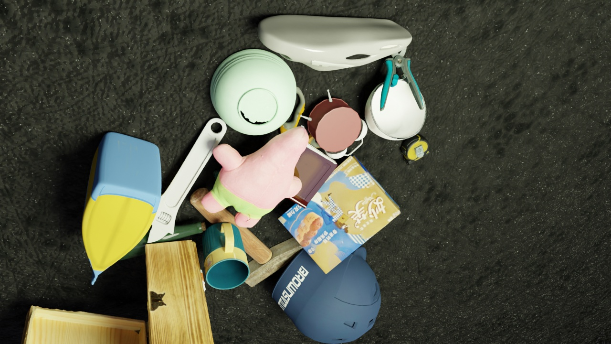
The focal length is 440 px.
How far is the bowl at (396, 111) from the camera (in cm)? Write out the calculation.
Edges: (364, 112), (426, 111)
Actual size ≈ 11.9 cm
Apparent size = √((426 - 364)² + (112 - 111)²) = 62 px
Distance = focal length · actual size / apparent size = 440 · 11.9 / 62 = 84.5 cm
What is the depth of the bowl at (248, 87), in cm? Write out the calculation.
Edges: (209, 91), (296, 91)
Actual size ≈ 14.7 cm
Apparent size = 296 - 209 = 87 px
Distance = focal length · actual size / apparent size = 440 · 14.7 / 87 = 74.3 cm
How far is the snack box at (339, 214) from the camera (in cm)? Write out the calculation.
Edges: (302, 247), (378, 182)
Actual size ≈ 21.0 cm
Apparent size = √((378 - 302)² + (247 - 182)²) = 100 px
Distance = focal length · actual size / apparent size = 440 · 21.0 / 100 = 92.4 cm
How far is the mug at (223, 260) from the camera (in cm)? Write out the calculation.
Edges: (222, 222), (228, 289)
Actual size ≈ 13.1 cm
Apparent size = √((228 - 222)² + (289 - 222)²) = 67 px
Distance = focal length · actual size / apparent size = 440 · 13.1 / 67 = 86.0 cm
